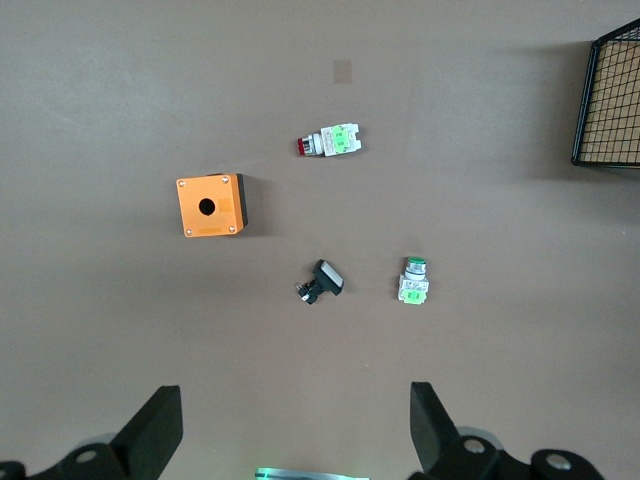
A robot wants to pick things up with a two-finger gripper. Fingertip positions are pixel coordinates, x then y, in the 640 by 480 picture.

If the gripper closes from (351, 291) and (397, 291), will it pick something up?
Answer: No

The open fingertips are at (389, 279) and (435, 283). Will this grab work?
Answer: Yes

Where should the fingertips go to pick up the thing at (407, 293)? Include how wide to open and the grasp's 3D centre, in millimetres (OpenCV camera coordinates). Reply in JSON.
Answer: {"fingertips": [[392, 276], [432, 280]], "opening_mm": 58, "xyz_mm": [131, 50, 569]}

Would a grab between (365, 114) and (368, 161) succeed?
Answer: No

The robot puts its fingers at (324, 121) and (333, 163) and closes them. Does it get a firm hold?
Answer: Yes

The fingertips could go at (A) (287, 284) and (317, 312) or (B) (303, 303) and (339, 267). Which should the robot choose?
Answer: B

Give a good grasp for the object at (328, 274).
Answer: [[300, 303], [339, 264]]

